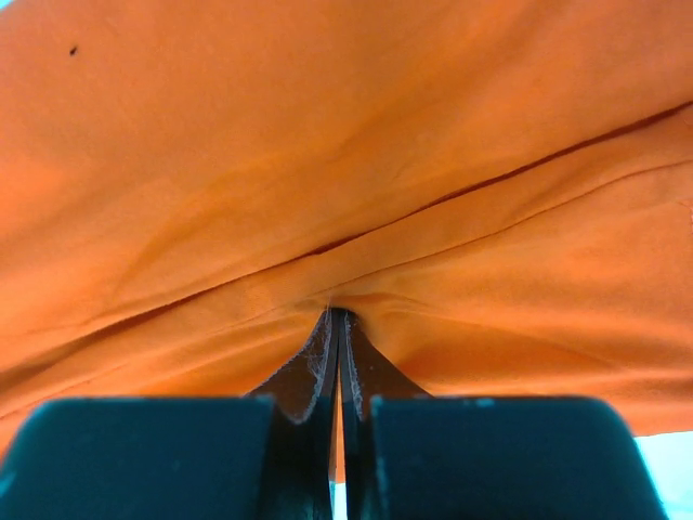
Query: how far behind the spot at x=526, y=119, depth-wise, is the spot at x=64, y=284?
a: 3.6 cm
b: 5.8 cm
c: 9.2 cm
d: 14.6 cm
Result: a
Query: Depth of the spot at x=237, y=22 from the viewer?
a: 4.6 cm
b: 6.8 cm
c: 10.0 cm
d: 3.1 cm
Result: c
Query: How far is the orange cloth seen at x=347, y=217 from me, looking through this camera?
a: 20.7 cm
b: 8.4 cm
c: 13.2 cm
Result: c
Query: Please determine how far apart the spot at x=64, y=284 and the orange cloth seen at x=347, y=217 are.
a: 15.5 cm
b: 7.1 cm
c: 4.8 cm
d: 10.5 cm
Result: d
